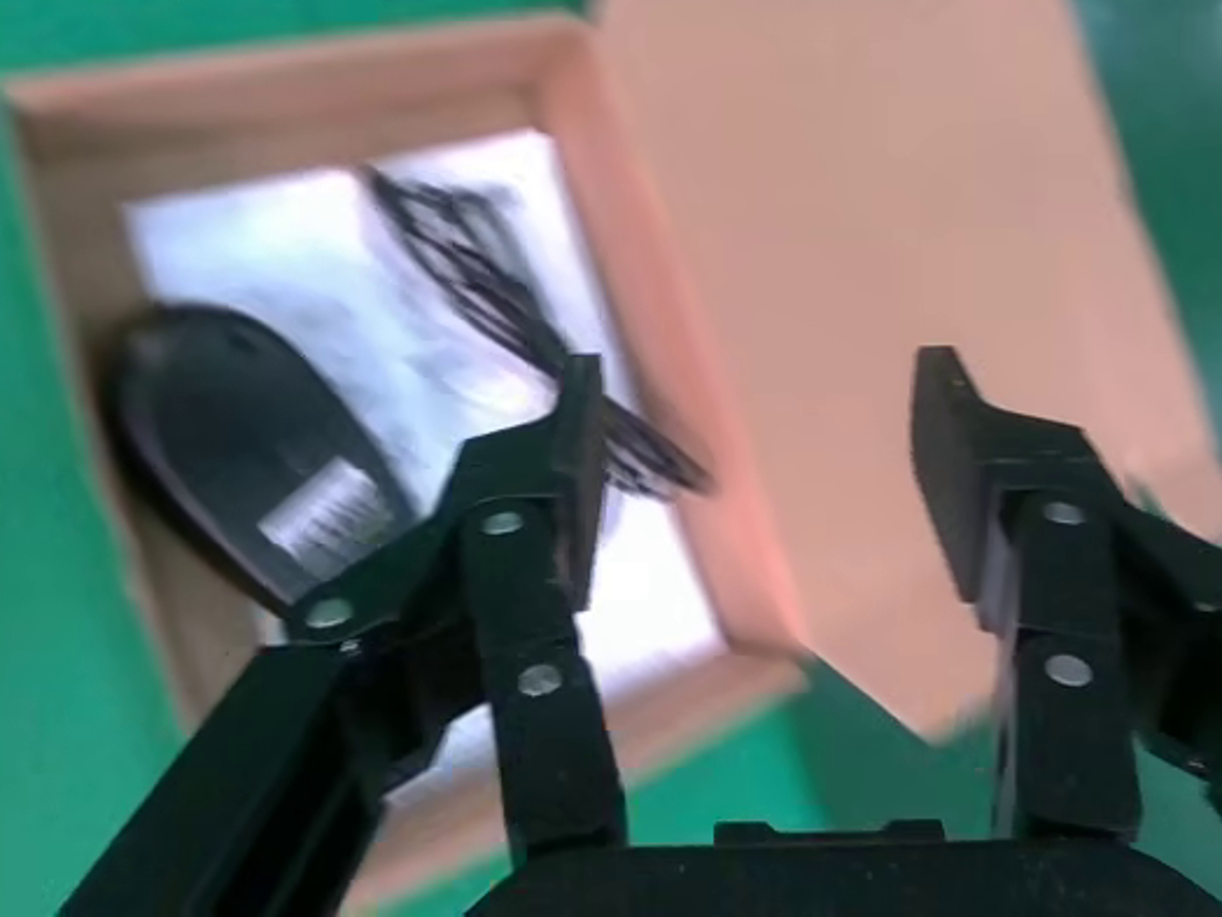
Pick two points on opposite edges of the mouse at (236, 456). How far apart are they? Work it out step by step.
True size ≈ 6.1 cm
Edges: (168, 517), (324, 381)
Apparent size = sqrt((324 - 168)^2 + (517 - 381)^2) = 207 px
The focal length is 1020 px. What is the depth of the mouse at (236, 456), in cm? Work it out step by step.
Distance from the camera = focal length * true size / apparent size = 1020 * 6.1 / 207 = 30.1 cm
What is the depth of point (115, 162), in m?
0.334
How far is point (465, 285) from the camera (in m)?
0.390
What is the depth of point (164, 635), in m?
0.315
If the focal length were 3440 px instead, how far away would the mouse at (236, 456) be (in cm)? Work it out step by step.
Distance from the camera = focal length * true size / apparent size = 3440 * 6.1 / 207 = 101.4 cm
